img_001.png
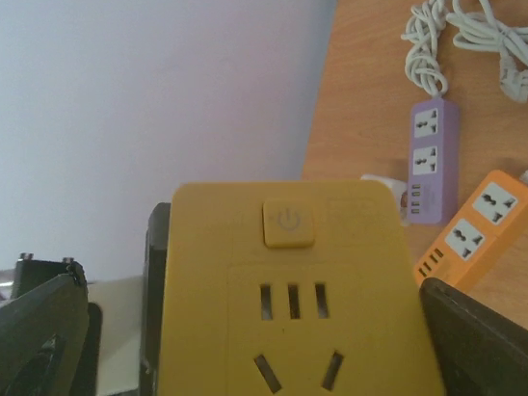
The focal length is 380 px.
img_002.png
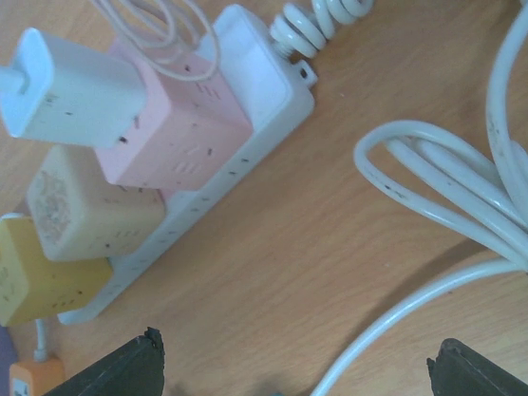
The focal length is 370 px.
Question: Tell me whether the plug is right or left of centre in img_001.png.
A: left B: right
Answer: B

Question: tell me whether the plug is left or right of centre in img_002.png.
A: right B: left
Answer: B

